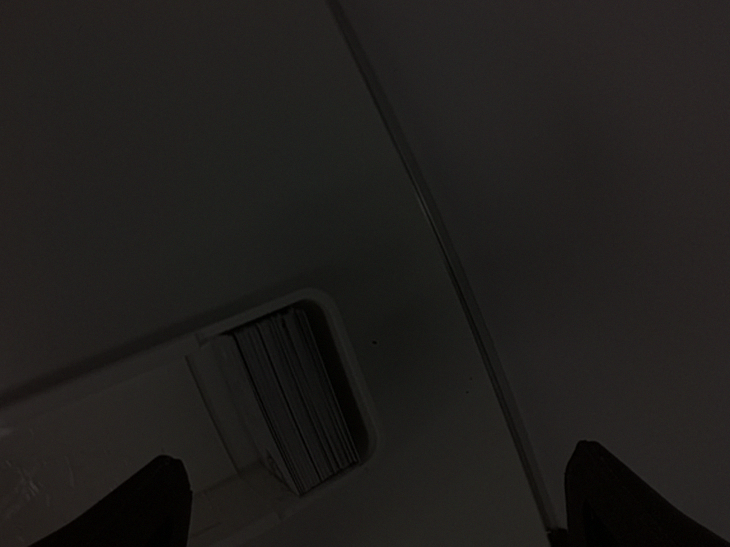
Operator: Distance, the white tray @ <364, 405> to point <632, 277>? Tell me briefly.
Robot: Estimated: 189mm.
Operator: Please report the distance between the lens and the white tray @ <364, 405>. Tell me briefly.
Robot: Close to 218mm.
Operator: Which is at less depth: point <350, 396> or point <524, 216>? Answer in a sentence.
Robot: Point <350, 396> is in front.
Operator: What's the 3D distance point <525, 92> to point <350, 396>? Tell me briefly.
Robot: ~213mm
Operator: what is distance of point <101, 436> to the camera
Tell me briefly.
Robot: 196mm, roughly.
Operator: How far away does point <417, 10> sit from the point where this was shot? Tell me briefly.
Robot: 279mm, roughly.
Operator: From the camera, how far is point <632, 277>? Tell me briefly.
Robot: Somewhere near 249mm.
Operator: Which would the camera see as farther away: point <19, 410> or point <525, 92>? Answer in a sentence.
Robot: My answer is point <525, 92>.
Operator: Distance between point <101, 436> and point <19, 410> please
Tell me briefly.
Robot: Approximately 49mm.
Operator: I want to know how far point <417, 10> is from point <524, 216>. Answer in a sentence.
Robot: The distance is about 171mm.
